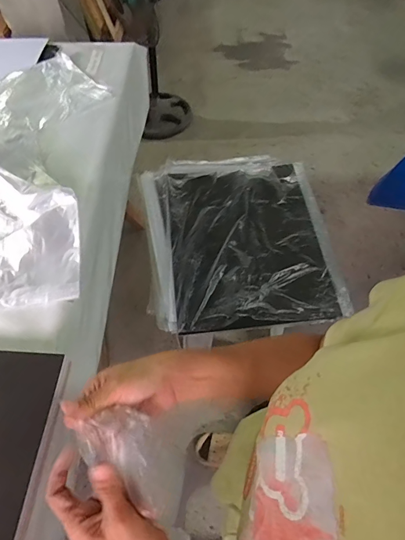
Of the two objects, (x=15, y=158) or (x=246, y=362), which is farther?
(x=15, y=158)

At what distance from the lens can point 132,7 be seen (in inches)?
60.68

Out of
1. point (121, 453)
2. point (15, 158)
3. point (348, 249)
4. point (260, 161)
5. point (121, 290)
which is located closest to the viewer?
point (121, 453)

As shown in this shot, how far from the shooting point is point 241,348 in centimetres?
42.4

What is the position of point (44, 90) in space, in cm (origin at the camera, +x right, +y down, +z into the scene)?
(-38.8, -44.1, 93.0)

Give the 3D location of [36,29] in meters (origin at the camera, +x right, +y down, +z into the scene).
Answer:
(-0.649, -0.940, 1.485)

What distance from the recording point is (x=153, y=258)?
3.189 feet

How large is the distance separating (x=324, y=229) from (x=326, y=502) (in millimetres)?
815

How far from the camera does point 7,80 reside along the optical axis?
961mm

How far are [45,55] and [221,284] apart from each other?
784 mm

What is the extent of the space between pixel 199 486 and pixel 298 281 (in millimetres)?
746

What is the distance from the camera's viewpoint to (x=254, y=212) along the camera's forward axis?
101.6 cm

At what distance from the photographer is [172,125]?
201.4 cm

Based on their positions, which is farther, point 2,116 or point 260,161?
point 260,161

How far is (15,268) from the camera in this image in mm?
661

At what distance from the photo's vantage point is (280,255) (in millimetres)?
945

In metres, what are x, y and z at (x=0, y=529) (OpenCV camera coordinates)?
(-0.265, 0.341, 0.498)

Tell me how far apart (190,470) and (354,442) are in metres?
1.083

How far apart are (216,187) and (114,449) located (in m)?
0.838

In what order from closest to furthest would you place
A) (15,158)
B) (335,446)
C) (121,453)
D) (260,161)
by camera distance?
(335,446)
(121,453)
(15,158)
(260,161)

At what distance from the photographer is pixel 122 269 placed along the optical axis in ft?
4.956

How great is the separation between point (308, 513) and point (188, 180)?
0.915m

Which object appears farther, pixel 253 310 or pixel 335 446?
pixel 253 310
